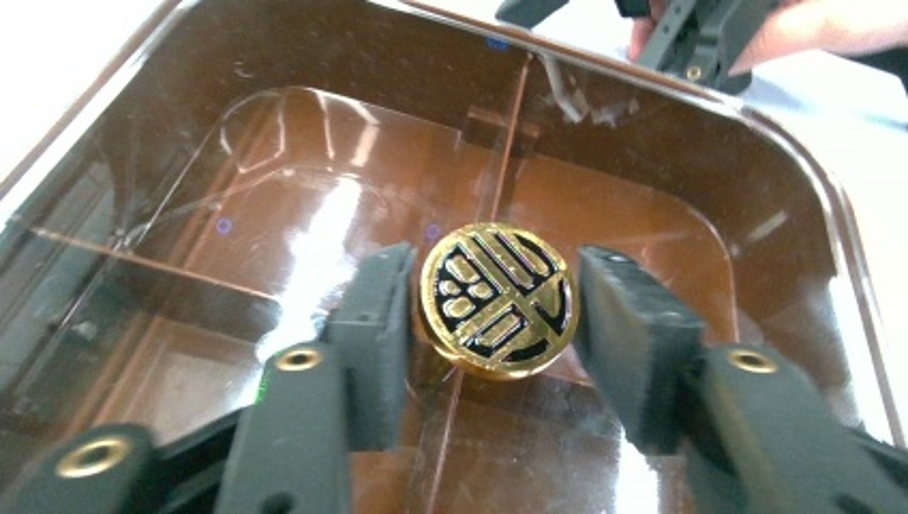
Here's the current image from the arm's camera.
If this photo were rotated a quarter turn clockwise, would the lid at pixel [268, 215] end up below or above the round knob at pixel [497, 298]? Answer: above
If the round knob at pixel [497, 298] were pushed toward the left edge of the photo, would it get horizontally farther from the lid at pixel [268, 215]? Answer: no
